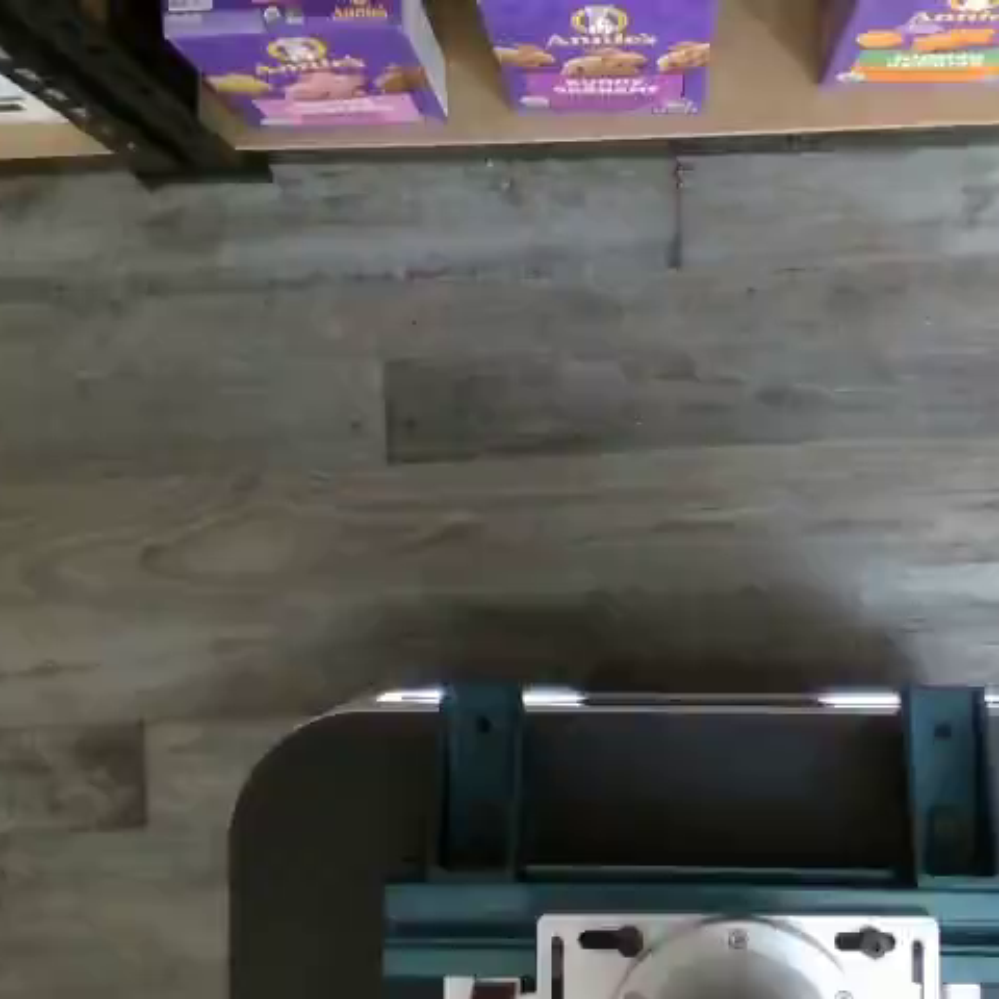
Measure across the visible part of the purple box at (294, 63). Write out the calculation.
Physical size ≈ 16.3 cm
Edges: (192, 63), (442, 63)
Apparent size = 442 - 192 = 250 px
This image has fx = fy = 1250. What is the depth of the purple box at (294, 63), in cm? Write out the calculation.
Depth = focal length · physical size / apparent size = 1250 · 16.3 / 250 = 81.5 cm
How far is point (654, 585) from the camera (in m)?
0.982
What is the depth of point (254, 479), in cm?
99.5
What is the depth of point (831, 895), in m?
0.565
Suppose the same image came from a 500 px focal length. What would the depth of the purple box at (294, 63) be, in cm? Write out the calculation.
Depth = focal length · physical size / apparent size = 500 · 16.3 / 250 = 32.6 cm
